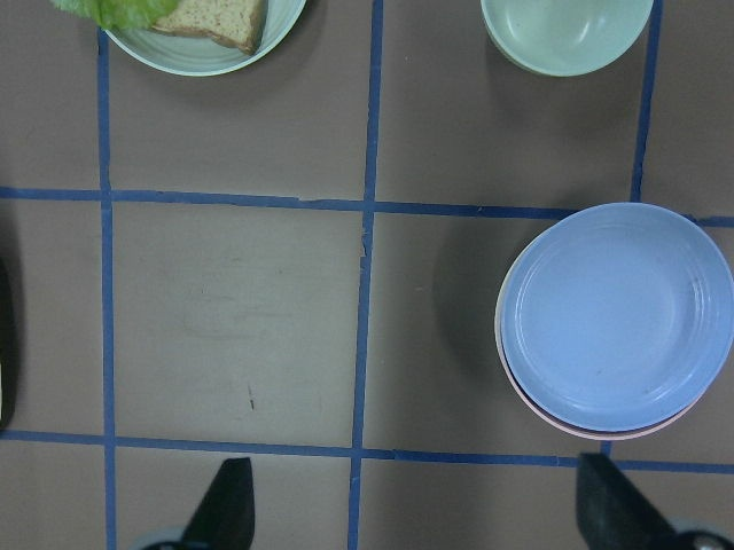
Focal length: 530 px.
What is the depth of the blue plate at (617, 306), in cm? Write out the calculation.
Physical span ≈ 20.3 cm
Opposite edges: (617, 204), (617, 430)
Span in pixels = 430 − 204 = 226 px
Distance from the camera = focal length × physical span ÷ span in pixels = 530 × 20.3 ÷ 226 = 47.6 cm
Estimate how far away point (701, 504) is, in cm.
52.8
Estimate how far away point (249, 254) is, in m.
0.497
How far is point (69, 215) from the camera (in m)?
0.494
